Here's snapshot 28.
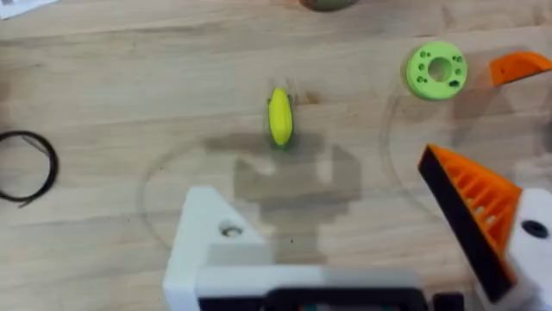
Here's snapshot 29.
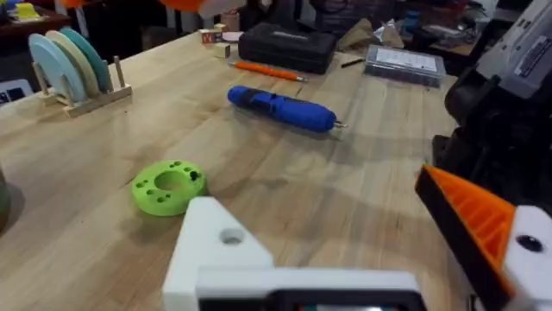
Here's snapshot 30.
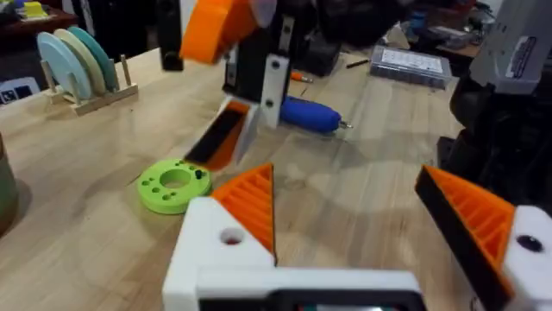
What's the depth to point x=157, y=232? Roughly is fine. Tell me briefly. Looking through the camera, point x=157, y=232 is about 35 centimetres away.
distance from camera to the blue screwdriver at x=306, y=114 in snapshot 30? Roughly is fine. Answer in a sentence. From the lens, the blue screwdriver at x=306, y=114 in snapshot 30 is about 53 centimetres away.
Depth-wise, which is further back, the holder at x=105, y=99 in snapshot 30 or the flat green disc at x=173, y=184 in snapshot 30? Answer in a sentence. Of the holder at x=105, y=99 in snapshot 30 and the flat green disc at x=173, y=184 in snapshot 30, the one farther from the camera is the holder.
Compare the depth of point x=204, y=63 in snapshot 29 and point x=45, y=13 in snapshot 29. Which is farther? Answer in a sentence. When point x=204, y=63 in snapshot 29 and point x=45, y=13 in snapshot 29 are compared by camera distance, the farther is point x=45, y=13 in snapshot 29.
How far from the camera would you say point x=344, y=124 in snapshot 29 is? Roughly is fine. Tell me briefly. Point x=344, y=124 in snapshot 29 sits 58 centimetres from the camera.
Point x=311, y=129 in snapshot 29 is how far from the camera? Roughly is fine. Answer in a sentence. The range from the camera to point x=311, y=129 in snapshot 29 is 54 centimetres.
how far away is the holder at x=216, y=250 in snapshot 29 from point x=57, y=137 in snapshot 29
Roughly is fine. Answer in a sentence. distance from point x=57, y=137 in snapshot 29 to the holder at x=216, y=250 in snapshot 29 is roughly 46 centimetres
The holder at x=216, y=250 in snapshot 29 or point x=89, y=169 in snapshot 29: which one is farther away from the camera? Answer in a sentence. Depth comparison of the holder at x=216, y=250 in snapshot 29 and point x=89, y=169 in snapshot 29: the farther is point x=89, y=169 in snapshot 29.
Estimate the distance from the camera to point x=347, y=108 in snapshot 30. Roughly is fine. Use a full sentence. The camera's distance to point x=347, y=108 in snapshot 30 comes out to 64 centimetres.
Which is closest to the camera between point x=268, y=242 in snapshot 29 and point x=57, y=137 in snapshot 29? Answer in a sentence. Of point x=268, y=242 in snapshot 29 and point x=57, y=137 in snapshot 29, the shallower in depth is point x=268, y=242 in snapshot 29.
